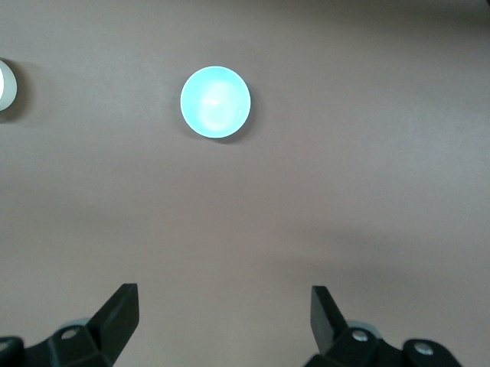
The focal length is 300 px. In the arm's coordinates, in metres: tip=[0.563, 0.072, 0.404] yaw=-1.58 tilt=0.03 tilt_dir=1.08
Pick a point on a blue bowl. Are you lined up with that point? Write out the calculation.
Blue bowl: pixel (215, 101)
Where the gripper would land: (244, 194)
Offset right in the picture ≈ -0.052 m
Offset up in the picture ≈ 0.172 m
Picture right, in the arm's axes = (cos(yaw), sin(yaw)) = (cos(-1.58), sin(-1.58)) = (-0.009, -1.000)
Picture up, in the arm's axes = (-sin(yaw), cos(yaw)) = (1.000, -0.009)
Move = offset right × picture right + offset up × picture up = -0.052 × (-0.009, -1.000) + 0.172 × (1.000, -0.009) = (0.172, 0.050) m
Target = tip + move = (0.563, 0.072) + (0.172, 0.050) = (0.735, 0.122) m
Length of the move = √(0.172² + 0.050²) = 0.179 m
Lined up (within 0.02 m)? 0.179 ≥ 0.02, so no
